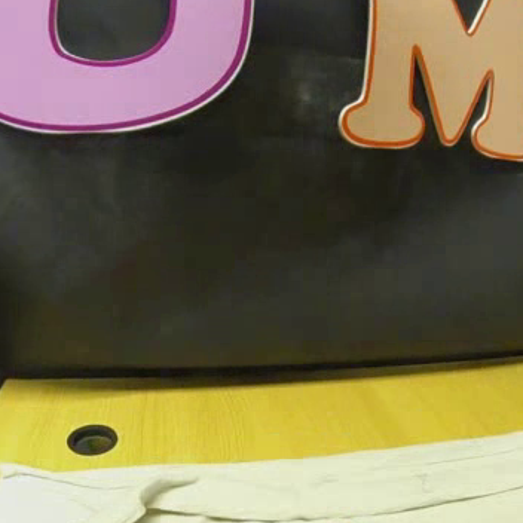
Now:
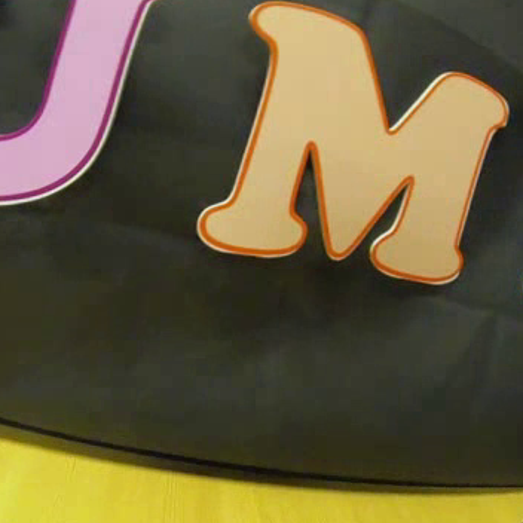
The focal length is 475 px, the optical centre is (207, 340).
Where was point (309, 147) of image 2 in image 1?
[415, 49]
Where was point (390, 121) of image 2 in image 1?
[466, 24]
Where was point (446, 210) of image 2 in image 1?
[519, 96]
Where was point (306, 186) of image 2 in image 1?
[418, 83]
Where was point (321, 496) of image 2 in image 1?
[467, 378]
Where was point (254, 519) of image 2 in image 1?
[418, 410]
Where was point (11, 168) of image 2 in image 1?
[143, 90]
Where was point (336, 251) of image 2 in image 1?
[447, 138]
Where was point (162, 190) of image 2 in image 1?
[291, 98]
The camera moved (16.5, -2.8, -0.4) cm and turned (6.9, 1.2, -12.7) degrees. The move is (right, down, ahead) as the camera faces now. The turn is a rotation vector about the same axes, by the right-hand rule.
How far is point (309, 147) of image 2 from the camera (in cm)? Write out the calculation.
Match in image 1: (415, 49)
Lens distortion: too large to triangulate
Estimated depth ≈ 41.5 cm
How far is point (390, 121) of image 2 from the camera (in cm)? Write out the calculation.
Match in image 1: (466, 24)
Lens distortion: too large to triangulate
Estimated depth ≈ 40.9 cm
